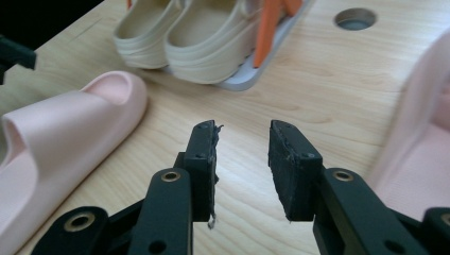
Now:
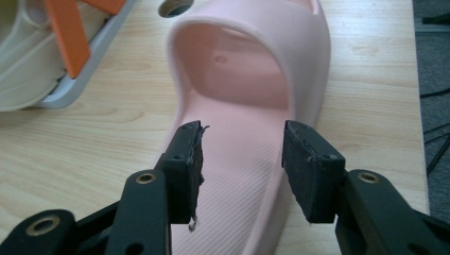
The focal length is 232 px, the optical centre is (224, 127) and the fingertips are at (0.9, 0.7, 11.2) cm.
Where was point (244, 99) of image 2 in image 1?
out of view
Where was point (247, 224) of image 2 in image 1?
out of view
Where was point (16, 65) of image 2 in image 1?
[224, 47]
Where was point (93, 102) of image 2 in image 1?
[272, 94]
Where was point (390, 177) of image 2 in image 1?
out of view
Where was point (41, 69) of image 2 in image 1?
[235, 54]
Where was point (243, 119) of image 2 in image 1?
out of view
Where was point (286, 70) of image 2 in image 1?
out of view
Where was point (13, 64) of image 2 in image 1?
[223, 45]
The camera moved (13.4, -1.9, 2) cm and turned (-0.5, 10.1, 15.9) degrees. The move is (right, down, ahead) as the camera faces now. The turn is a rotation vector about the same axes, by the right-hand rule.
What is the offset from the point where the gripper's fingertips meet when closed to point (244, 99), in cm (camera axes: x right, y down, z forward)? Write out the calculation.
Same point in image 1: out of view, so can't triangulate
Depth ~ 18.4 cm
Right of the camera = (x - centre x) * depth / focal length = (244 - 224) * 18.4 / 232 = 1.6 cm
Down from the camera = (y - centre y) * depth / focal length = (99 - 127) * 18.4 / 232 = -2.2 cm
From the fingertips = (right, down, depth) - fingertips = (1.6, -2.2, 18.4) - (0.9, 0.7, 11.2) = (0.7, -2.9, 7.2) cm
Between the fingers? no
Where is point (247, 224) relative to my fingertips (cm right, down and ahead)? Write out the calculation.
Same point in image 1: out of view, so can't triangulate
Depth ~ 14.1 cm
Right of the camera = (x - centre x) * depth / focal length = (247 - 224) * 14.1 / 232 = 1.4 cm
Down from the camera = (y - centre y) * depth / focal length = (224 - 127) * 14.1 / 232 = 5.9 cm
From the fingertips = (right, down, depth) - fingertips = (1.4, 5.9, 14.1) - (0.9, 0.7, 11.2) = (0.5, 5.2, 2.9) cm
Between the fingers? no
